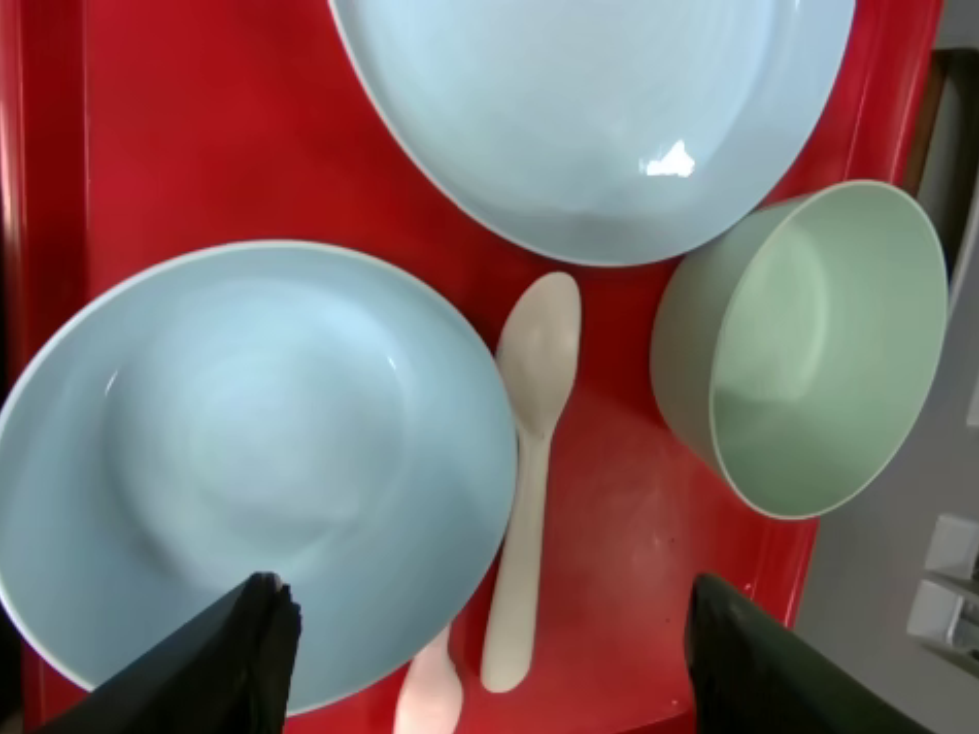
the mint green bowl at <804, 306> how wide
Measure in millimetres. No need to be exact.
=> Width-wise, the mint green bowl at <804, 306> comes in at 118 mm.
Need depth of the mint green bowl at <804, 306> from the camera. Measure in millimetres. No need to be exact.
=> The scene depth at the mint green bowl at <804, 306> is 275 mm.
